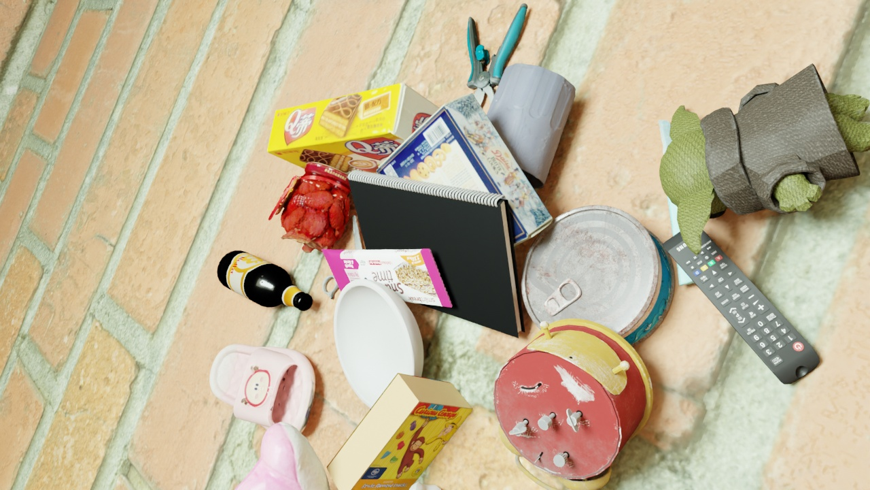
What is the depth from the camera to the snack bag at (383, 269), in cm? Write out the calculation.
Opposite edges: (323, 251), (452, 306)
True size across the line of sight ≈ 15.8 cm
Size in the image = sqrt((452 - 323)^2 + (306 - 251)^2) = 140 px
Focal length ≈ 620 px
Depth = focal length * true size / size in the image = 620 * 15.8 / 140 = 70.0 cm
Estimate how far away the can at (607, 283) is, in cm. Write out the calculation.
Opposite edges: (522, 275), (674, 275)
True size across the line of sight ≈ 13.9 cm
Size in the image = 674 - 522 = 152 px
Depth = focal length * true size / size in the image = 620 * 13.9 / 152 = 56.7 cm
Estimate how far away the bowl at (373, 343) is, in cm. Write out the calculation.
Opposite edges: (370, 280), (370, 407)
True size across the line of sight ≈ 14.1 cm
Size in the image = 407 - 280 = 127 px
Depth = focal length * true size / size in the image = 620 * 14.1 / 127 = 68.8 cm
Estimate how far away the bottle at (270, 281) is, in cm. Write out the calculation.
Opposite edges: (219, 263), (312, 304)
True size across the line of sight ≈ 14.1 cm
Size in the image = sqrt((312 - 219)^2 + (304 - 263)^2) = 102 px
Depth = focal length * true size / size in the image = 620 * 14.1 / 102 = 85.7 cm
